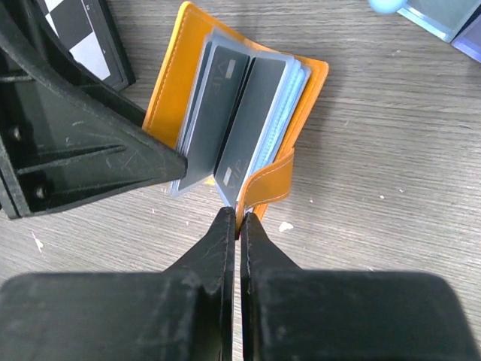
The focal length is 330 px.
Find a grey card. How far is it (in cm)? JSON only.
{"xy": [227, 63], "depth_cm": 17.2}
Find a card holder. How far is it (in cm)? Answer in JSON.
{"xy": [267, 184], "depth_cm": 14.9}
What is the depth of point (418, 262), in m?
0.201
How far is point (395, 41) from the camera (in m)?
0.187
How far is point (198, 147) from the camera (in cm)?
18.5
